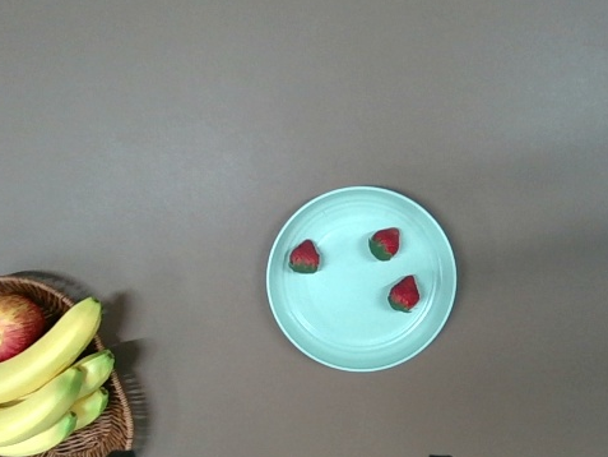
The width of the pale mint-green plate is 199 mm.
As the crow flies, the strawberry at 404,296 to the pale mint-green plate at 333,313 is 83 mm.
Seen from the camera, the strawberry at 404,296 lies at a depth of 518 mm.
